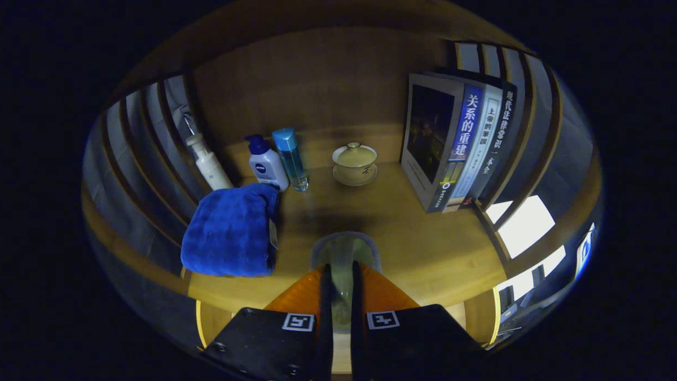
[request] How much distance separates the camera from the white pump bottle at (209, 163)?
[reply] 283 mm.
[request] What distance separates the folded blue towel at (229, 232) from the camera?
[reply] 219 mm.
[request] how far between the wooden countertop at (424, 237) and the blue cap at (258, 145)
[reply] 327 mm.
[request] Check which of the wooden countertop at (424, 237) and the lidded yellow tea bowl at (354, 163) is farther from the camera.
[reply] The lidded yellow tea bowl.
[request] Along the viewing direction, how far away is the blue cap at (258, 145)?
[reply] 285 mm.
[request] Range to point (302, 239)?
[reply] 274 mm.
